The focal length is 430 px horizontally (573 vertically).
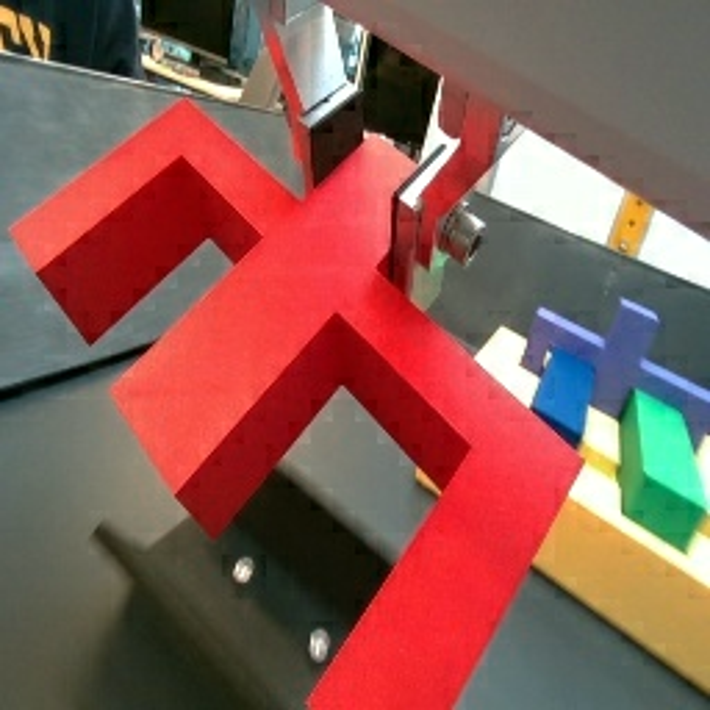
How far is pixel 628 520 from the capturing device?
28.2 centimetres

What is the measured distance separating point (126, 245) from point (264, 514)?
0.485 ft

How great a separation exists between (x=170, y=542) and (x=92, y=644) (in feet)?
0.166

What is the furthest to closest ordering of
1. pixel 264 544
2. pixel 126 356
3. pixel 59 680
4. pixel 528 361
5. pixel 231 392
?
pixel 528 361 → pixel 126 356 → pixel 264 544 → pixel 59 680 → pixel 231 392

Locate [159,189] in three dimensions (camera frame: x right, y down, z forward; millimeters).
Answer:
(-61, -40, 141)

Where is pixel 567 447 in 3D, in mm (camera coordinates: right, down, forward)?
(48, 15, 94)

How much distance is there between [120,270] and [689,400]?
1.428 ft

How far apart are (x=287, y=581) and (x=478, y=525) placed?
17.9 centimetres

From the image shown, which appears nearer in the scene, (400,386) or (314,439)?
(400,386)

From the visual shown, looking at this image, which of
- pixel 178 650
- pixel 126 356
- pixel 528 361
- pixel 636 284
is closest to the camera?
pixel 178 650

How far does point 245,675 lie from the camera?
0.593ft

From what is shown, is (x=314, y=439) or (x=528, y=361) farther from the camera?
(x=528, y=361)

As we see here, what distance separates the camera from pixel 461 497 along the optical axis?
8.9cm

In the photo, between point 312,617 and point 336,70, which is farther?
point 312,617

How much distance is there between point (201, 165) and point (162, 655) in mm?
168

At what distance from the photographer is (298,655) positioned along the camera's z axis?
0.695 ft

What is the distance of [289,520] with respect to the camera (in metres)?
0.241

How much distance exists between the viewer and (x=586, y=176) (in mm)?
785

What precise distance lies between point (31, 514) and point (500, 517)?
255mm

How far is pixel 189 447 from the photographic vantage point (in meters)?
0.096

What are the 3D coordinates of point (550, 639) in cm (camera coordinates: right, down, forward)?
(12.7, 13.4, 26.8)

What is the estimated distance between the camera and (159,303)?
39.2cm

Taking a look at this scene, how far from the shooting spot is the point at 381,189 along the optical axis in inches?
5.12
